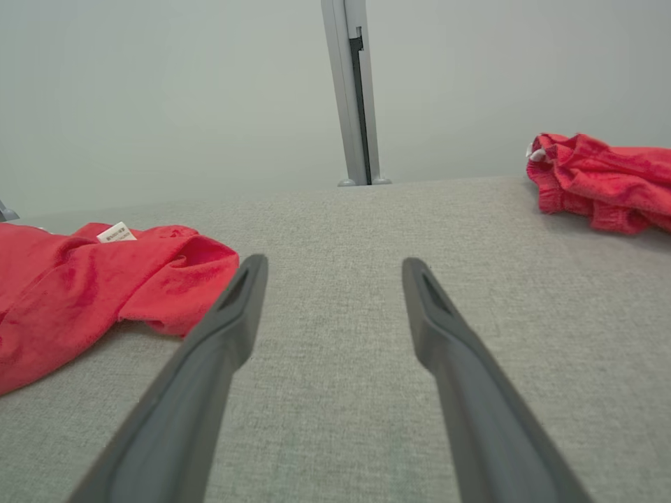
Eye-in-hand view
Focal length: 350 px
Q: I need the actual distance from the garment @ x=32, y=300 to the spot at x=588, y=86, not the on-screen one. Tell me briefly.
A: Approximately 72.6 cm.
Q: the depth at the garment @ x=32, y=300? Tell me briefly.
A: 20.2 cm.
Q: Assess if the spot at x=588, y=86 is at a larger distance from the camera than the spot at x=80, y=83. Reply YES or NO.
A: NO
Q: How far into the scene is the spot at x=269, y=376, counting from the camera? Tell me briefly.
A: The spot at x=269, y=376 sits about 18.7 cm away.
Q: Next: the spot at x=203, y=63 or the spot at x=358, y=272, which is closer to the camera? Tell me briefly.
A: The spot at x=358, y=272, by the look of it.
Q: the camera and the spot at x=333, y=297 more than 31 cm apart? Reply YES or NO.
A: NO
